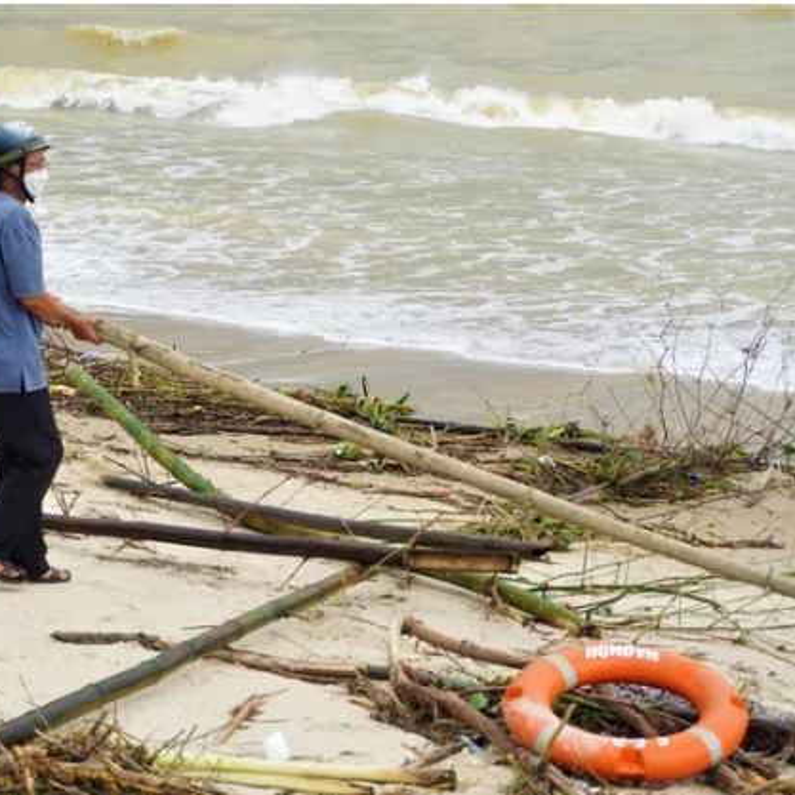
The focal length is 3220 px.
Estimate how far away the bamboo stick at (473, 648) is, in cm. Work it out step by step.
Edge pixels: (401, 624), (527, 664)
Actual span ≈ 36.2 cm
Span in the image = sqrt((527 - 401)^2 + (664 - 624)^2) = 132 px
Depth = focal length * actual span / span in the image = 3220 * 36.2 / 132 = 883.1 cm
